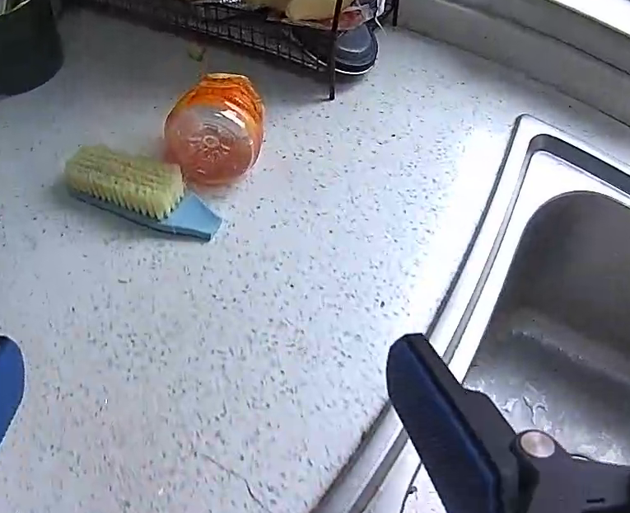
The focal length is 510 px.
Any idea how far the point at (242, 21) is from the point at (497, 203), in inches? No need to be exact. Spell it out.

nine inches

Any idea how far the point at (324, 133) is from the point at (161, 278), in inches? No need to be exact. Spell it out.

six inches

Any idea how far the point at (371, 49) is from the point at (161, 381), in inches? No need to be exact. Spell it out.

eleven inches

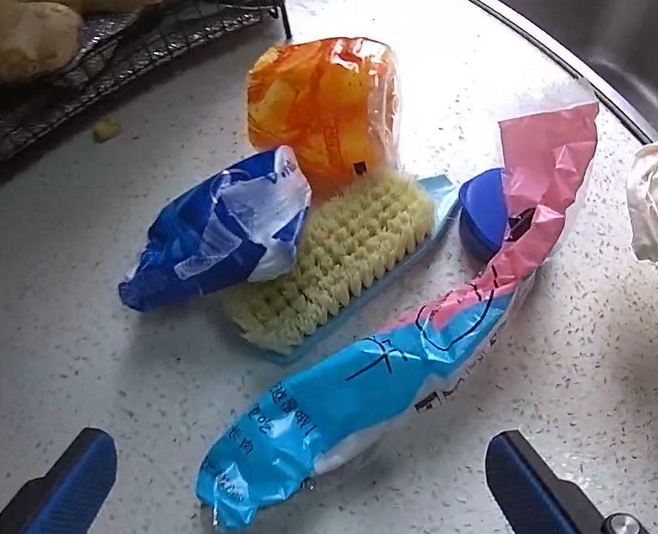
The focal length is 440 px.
Any idea how far the point at (133, 305) is from the point at (482, 87), in inches? No need to be exact. Spell it out.

ten inches

Any idea how far the point at (547, 386) is from the point at (424, 134), in inches? No need to be exact. Spell it out.

six inches

Any idea how far the point at (480, 453) is from the point at (388, 165), in inches? No need to be exact. Spell it out.

five inches

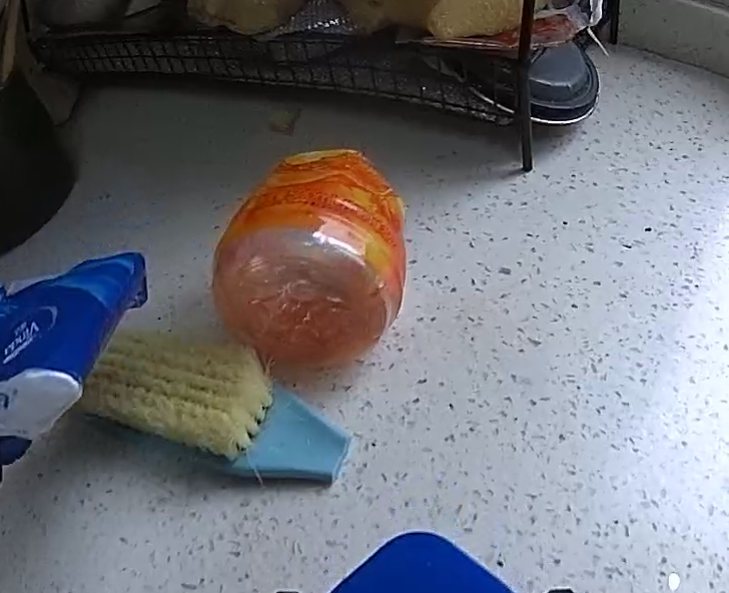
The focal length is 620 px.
Any idea how far the point at (175, 298) is from the point at (642, 579), in inches? No need to be exact. Spell it out.

eight inches

Any idea how far the point at (87, 101) is from the point at (595, 46), in inches? No need to be exact. Spell it out.

thirteen inches

Any idea how far the point at (584, 506) is from the point at (701, 325), in inches? No need to be exact. Spell it out.

three inches

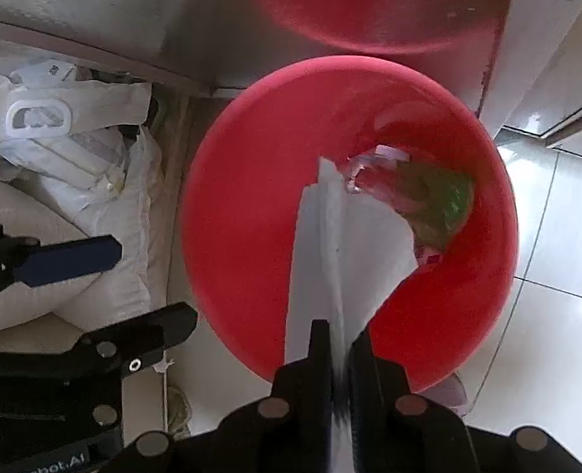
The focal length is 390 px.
Any idea how far the point at (376, 418) is from the point at (508, 406), in inches? No need to be exact. Spell it out.

nineteen inches

Any idea how far the point at (140, 145) is from the point at (220, 280), in inches? No need to be exact. Spell it out.

ten inches

Any idea how far the point at (340, 309) is from the point at (432, 409), in inches? No need to be exact. Spell it out.

two inches

